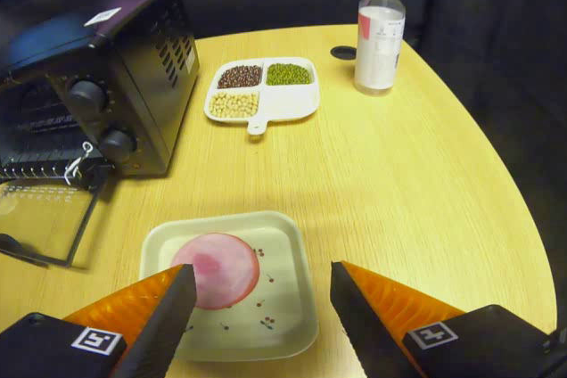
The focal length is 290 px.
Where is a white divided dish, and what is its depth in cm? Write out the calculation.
Pixel: (288, 102)
Edges: (205, 99), (319, 92)
Span in the image = √((319 − 205)² + (99 − 92)²) = 114 px
True span ≈ 16.2 cm
Distance from the camera = focal length × true span / span in the image = 290 × 16.2 / 114 = 41.2 cm
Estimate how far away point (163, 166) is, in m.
0.317
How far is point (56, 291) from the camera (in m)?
0.238
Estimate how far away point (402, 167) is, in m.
0.301
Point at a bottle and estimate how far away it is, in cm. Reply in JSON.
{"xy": [379, 9], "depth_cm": 30.1}
